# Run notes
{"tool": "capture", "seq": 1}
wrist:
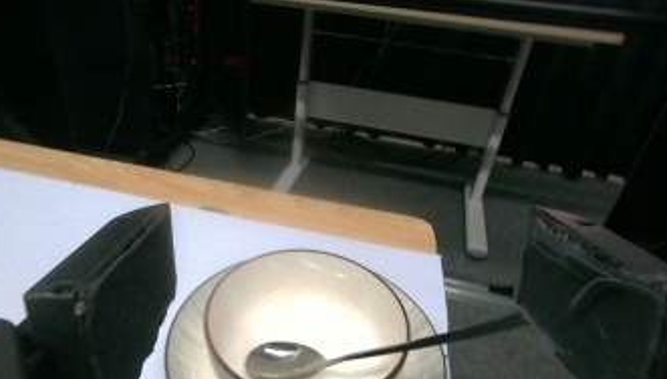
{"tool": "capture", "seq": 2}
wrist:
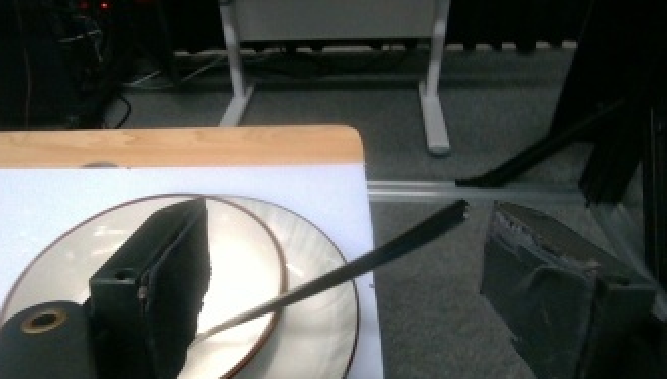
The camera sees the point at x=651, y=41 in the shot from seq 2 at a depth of 1.05 meters.
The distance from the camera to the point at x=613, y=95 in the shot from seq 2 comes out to 1.23 meters.
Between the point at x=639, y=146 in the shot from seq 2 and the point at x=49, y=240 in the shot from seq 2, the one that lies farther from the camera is the point at x=639, y=146 in the shot from seq 2.
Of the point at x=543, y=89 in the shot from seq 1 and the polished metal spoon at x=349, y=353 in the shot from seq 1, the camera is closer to the polished metal spoon at x=349, y=353 in the shot from seq 1.
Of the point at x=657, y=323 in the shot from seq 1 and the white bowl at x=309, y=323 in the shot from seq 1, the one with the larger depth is the white bowl at x=309, y=323 in the shot from seq 1.
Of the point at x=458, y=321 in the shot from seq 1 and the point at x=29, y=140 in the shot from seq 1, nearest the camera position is the point at x=458, y=321 in the shot from seq 1.
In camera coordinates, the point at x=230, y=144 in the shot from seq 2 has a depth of 0.43 meters.
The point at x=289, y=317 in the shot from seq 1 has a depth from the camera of 0.29 meters.
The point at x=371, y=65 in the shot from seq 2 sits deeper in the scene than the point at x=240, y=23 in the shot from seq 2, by 0.41 meters.
